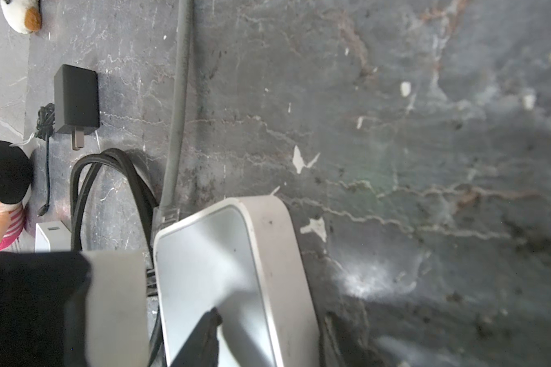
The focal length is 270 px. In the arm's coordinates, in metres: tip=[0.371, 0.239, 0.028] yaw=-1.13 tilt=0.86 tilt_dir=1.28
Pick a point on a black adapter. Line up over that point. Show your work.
Black adapter: at (77, 112)
Spot straight below the gripper: (267, 324)
Error right in the image ~ -0.207 m
Error up in the image ~ 0.104 m
Image right, in the arm's axes = (cos(yaw), sin(yaw)) = (cos(-1.13), sin(-1.13)) = (0.427, -0.904)
Image up, in the arm's axes = (-sin(yaw), cos(yaw)) = (0.904, 0.427)
Move = error right * image right + error up * image up = -0.207 * (0.427, -0.904) + 0.104 * (0.904, 0.427) = (0.006, 0.232) m
New position = tip + move = (0.371, 0.239) + (0.006, 0.232) = (0.377, 0.471) m
Distance to move = sqrt(0.006**2 + 0.232**2) = 0.232 m
Lined up before the move (within 0.02 m)? 0.232 >= 0.02, so no
